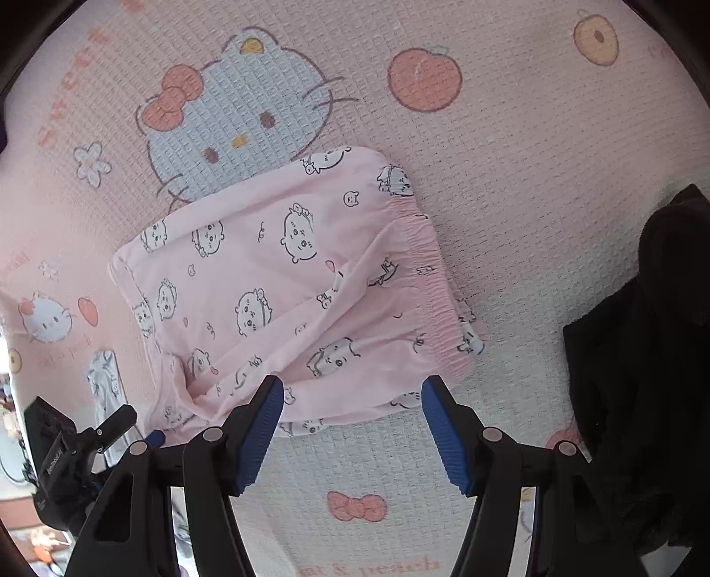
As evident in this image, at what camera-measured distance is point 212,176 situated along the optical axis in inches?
7.98

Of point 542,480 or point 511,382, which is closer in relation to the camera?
point 542,480

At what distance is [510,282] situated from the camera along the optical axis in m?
0.160

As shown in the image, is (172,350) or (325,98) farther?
(172,350)

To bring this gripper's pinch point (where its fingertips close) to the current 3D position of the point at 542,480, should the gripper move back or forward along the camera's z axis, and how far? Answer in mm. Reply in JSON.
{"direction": "back", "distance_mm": 79}

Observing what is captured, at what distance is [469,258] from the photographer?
0.170 metres

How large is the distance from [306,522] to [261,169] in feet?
1.154

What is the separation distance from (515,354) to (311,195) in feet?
0.600

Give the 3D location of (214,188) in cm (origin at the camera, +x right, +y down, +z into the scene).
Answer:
(-12.4, -10.0, 20.8)

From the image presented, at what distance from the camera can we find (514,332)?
157 millimetres

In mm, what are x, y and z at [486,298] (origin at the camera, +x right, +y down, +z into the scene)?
(89, -1, 165)

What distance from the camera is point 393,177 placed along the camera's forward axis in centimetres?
17.0

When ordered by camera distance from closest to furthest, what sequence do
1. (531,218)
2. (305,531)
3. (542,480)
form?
(542,480) → (531,218) → (305,531)

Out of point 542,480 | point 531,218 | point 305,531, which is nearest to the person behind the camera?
point 542,480

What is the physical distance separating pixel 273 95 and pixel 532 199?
214 millimetres

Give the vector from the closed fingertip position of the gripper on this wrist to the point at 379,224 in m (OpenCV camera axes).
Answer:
(0.017, -0.087, 0.048)

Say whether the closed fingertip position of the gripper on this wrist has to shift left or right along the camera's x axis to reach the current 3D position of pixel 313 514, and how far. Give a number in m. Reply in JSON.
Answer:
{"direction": "left", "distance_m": 0.041}

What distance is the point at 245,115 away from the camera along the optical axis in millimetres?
174

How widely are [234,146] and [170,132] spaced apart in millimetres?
65

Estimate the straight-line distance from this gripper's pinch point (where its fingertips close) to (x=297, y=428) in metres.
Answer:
0.108

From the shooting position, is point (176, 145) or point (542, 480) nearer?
point (542, 480)

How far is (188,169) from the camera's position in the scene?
194 mm

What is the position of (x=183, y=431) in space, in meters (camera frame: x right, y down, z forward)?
(-0.176, 0.137, 0.219)

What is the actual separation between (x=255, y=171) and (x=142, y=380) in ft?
1.078

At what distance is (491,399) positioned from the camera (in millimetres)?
159

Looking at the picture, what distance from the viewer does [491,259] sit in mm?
165

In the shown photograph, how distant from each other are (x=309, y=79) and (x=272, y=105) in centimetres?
3.7
